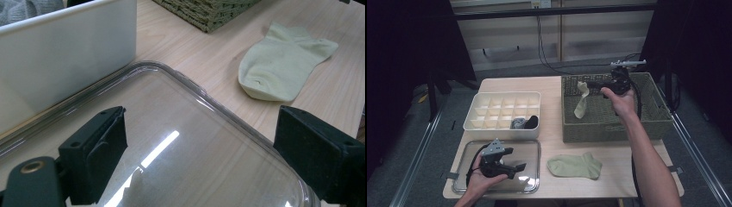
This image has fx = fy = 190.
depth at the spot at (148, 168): 13.9 cm
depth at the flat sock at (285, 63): 24.1 cm
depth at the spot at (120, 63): 18.5 cm
